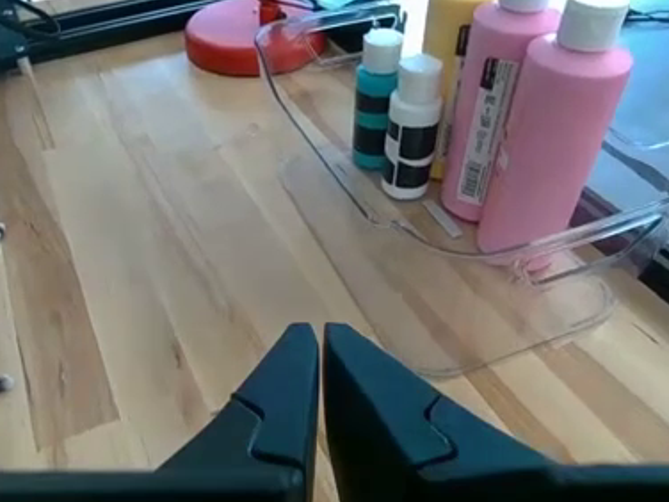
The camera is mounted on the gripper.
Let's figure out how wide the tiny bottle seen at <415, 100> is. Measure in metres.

Roughly 0.032 m.

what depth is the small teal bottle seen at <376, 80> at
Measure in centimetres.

Roughly 40.0 cm.

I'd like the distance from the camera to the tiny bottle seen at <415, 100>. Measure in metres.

Roughly 0.374 m.

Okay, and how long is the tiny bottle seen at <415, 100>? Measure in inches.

Roughly 4.0 in.

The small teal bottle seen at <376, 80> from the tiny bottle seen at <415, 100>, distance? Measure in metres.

Roughly 0.039 m.

